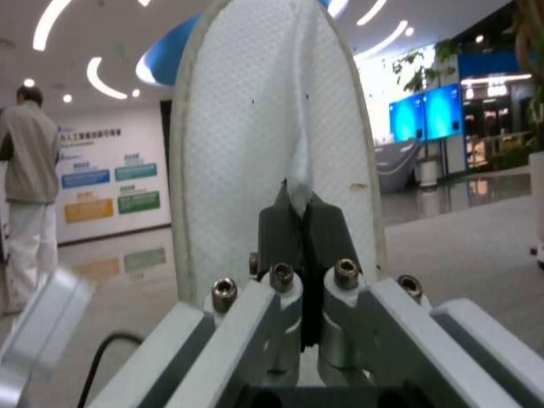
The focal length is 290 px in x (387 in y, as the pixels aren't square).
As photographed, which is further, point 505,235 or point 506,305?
point 505,235

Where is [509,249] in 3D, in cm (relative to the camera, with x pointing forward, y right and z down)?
(193.5, 162.4, 23.2)

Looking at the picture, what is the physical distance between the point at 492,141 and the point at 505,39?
173.8 centimetres

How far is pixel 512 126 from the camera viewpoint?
604.4 cm

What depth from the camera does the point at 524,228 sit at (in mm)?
2307

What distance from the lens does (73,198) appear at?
560.3 cm

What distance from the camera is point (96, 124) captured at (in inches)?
233.85

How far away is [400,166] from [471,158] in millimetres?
1477

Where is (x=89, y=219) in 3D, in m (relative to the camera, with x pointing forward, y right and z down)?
(5.694, -3.702, 0.240)

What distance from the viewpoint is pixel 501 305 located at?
1282mm

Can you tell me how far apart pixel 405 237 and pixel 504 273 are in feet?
3.567

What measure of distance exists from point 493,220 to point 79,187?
6.694m

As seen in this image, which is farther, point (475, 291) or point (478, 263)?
point (478, 263)

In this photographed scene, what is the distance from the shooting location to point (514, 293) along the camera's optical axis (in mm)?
1351

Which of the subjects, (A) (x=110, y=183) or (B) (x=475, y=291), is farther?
(A) (x=110, y=183)

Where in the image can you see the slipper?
[246,137]

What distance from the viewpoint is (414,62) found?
611.7 cm

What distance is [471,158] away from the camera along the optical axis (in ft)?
19.545
